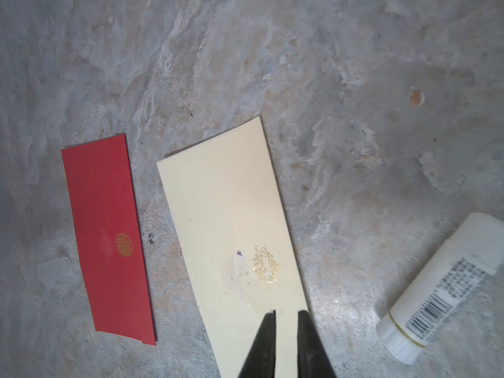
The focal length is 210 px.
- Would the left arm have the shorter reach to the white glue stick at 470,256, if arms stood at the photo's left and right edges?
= no
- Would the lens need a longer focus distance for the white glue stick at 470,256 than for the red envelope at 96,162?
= no
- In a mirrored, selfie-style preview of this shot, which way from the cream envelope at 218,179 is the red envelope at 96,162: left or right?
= right
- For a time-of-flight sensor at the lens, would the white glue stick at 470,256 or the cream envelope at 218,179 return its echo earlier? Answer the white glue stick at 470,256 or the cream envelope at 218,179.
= the white glue stick
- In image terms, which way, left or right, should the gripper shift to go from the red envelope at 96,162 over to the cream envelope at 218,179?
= right
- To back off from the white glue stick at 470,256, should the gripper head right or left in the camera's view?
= left
